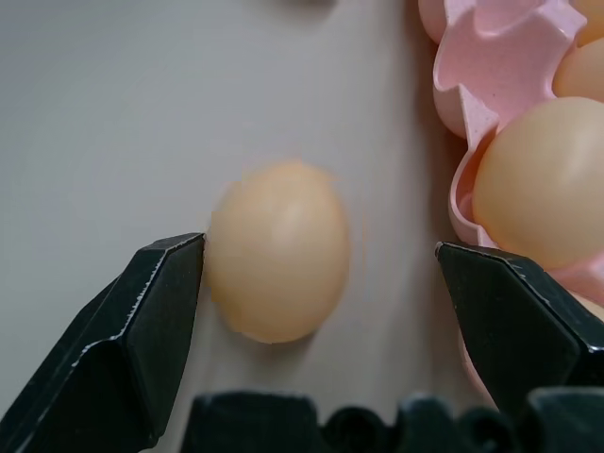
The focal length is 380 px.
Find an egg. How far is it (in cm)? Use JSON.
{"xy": [277, 261], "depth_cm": 8.4}
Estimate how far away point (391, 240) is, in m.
0.12
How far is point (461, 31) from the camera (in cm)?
12.2
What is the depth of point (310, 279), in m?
0.09
